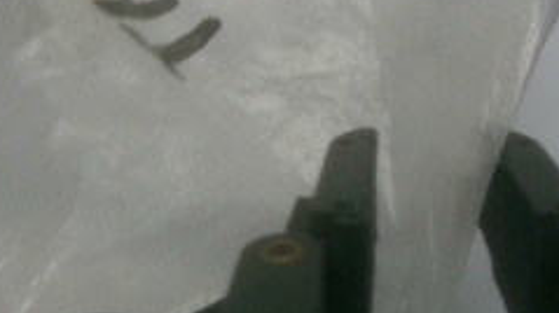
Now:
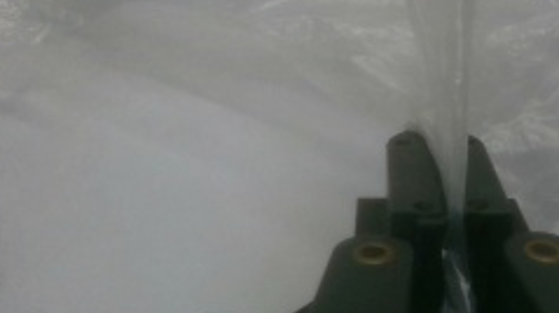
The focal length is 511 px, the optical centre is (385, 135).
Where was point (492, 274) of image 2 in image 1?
on the gripper
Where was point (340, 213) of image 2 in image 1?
out of view
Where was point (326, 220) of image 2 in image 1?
out of view
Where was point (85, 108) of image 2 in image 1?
out of view
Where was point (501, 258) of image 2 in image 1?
on the gripper
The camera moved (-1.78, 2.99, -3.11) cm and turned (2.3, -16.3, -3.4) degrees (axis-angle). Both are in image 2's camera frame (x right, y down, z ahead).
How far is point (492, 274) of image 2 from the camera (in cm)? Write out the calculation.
In image 1: it moves with the camera, so can't triangulate
Depth by eye ≈ 7.6 cm
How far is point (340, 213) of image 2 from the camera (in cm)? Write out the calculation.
In image 1: out of view, so can't triangulate
Depth by eye ≈ 16.1 cm
